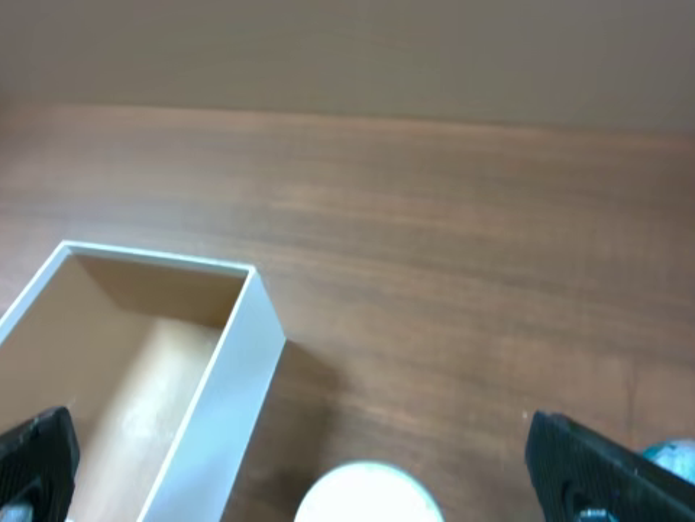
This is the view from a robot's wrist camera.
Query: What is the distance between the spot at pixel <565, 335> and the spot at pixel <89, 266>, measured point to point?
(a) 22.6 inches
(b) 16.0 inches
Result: b
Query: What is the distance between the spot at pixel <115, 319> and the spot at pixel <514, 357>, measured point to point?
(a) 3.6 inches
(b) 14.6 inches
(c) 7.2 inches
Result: b
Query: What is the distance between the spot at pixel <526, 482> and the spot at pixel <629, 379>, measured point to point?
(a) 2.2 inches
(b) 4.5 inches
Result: b
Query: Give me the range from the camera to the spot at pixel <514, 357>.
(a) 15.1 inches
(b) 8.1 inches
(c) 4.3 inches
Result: a
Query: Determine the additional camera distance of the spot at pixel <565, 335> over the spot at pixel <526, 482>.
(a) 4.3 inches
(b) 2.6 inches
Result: b
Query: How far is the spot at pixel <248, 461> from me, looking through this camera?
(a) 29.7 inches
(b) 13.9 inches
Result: b
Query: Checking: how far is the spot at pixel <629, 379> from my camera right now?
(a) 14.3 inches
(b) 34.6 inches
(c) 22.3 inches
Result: a
